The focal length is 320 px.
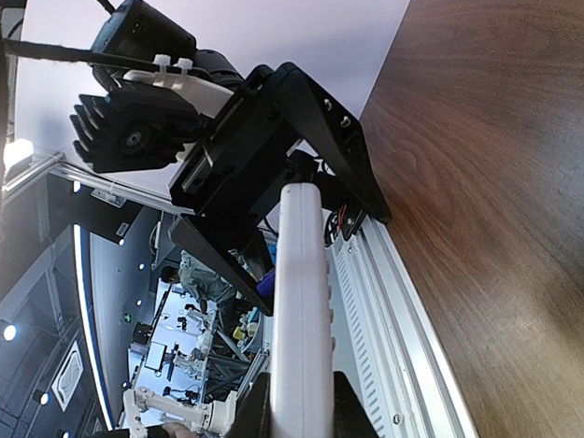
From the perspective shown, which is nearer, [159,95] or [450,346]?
[159,95]

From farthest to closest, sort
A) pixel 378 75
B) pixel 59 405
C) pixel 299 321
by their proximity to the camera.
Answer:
pixel 59 405 → pixel 378 75 → pixel 299 321

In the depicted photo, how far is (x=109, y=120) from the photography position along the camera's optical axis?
98 millimetres

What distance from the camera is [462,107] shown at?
0.964ft

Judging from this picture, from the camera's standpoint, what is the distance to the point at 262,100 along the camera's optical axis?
0.15 meters

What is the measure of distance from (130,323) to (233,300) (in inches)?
106.36

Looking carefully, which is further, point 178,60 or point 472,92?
point 472,92

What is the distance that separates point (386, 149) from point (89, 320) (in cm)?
492.1

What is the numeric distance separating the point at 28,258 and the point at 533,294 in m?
4.31

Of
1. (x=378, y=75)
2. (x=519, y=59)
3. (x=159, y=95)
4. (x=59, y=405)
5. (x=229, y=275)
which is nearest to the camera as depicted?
(x=159, y=95)

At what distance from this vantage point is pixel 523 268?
178 millimetres

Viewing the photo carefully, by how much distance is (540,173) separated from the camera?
180 millimetres

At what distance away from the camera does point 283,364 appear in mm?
74

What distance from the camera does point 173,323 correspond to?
3592mm

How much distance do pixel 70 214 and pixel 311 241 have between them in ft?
3.16

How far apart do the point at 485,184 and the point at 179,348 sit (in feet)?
12.11

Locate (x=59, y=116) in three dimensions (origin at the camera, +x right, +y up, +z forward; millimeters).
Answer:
(-629, 276, 665)

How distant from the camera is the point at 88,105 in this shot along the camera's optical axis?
93 mm

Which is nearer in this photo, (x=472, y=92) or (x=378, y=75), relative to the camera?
(x=472, y=92)

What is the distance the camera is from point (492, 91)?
248 millimetres

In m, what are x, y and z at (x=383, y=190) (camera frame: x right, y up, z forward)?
(0.132, 0.042, 0.443)

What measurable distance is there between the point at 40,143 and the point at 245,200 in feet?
2.87

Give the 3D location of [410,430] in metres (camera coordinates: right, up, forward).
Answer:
(0.104, -0.188, 0.223)
